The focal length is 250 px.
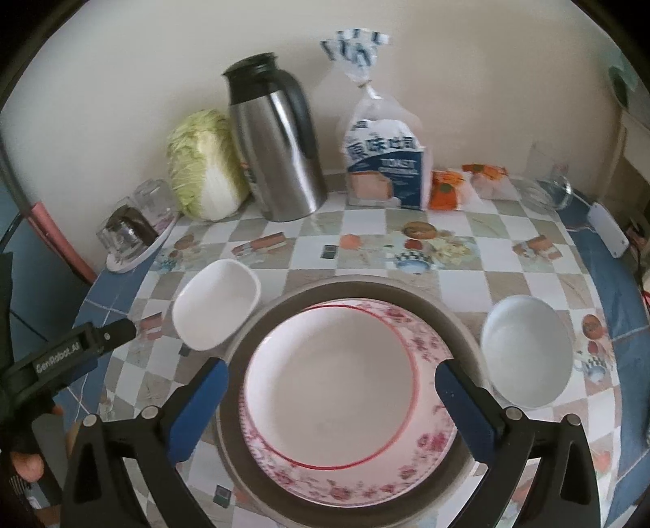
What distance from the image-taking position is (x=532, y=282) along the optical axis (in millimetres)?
256

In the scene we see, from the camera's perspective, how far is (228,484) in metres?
0.186

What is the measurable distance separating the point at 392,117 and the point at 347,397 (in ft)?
1.103

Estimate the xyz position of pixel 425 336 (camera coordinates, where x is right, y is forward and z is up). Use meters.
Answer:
(0.083, 0.201, -0.044)

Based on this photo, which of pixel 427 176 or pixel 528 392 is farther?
pixel 427 176

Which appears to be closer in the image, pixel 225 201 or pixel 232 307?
pixel 232 307

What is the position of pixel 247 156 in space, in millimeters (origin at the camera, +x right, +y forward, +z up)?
(-123, 323, 195)

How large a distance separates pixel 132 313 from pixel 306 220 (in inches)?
14.41

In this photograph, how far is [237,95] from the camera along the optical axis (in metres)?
0.253

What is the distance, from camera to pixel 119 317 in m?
0.356

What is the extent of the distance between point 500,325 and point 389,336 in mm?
137

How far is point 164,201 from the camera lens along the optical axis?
489 millimetres

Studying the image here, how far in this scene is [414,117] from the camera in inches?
10.93

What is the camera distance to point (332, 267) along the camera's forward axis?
1.087ft

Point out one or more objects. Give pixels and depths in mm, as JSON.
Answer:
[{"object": "floral plates", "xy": [345, 397], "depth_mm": 198}, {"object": "metal basin", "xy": [456, 324], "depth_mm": 193}]

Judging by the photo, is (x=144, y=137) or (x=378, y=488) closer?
(x=378, y=488)

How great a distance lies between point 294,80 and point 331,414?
35.3 centimetres

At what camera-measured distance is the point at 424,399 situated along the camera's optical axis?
184 millimetres
